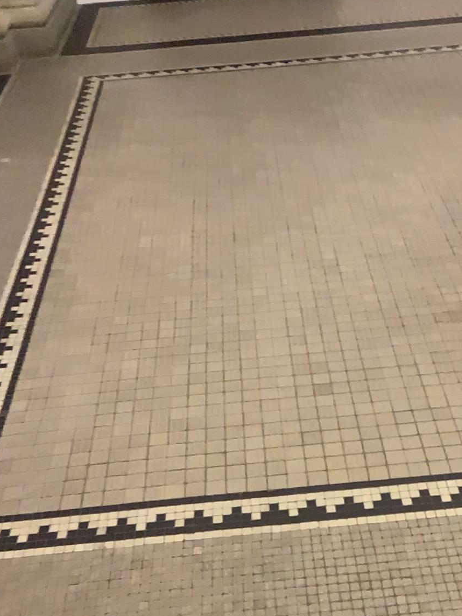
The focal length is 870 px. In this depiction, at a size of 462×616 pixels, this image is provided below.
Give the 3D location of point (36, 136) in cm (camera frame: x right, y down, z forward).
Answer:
(-79, -70, 367)

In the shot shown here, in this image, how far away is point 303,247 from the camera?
105 inches

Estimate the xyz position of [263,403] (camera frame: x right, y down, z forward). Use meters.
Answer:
(0.08, 0.23, 2.05)

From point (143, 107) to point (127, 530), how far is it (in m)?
2.49

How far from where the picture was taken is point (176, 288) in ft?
8.33

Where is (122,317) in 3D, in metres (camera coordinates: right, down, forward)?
(-0.30, 0.03, 2.43)

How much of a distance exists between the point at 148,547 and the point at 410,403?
70 centimetres

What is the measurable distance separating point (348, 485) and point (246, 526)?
24 centimetres

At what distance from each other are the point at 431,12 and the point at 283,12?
2.69ft

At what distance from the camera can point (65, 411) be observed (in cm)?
210

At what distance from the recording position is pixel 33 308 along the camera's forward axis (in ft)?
8.27

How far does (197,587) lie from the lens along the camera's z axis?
161 centimetres

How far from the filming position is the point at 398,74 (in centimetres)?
395

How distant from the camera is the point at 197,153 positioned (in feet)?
11.0

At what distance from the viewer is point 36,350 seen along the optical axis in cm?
234

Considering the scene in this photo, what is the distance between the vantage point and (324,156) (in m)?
3.22
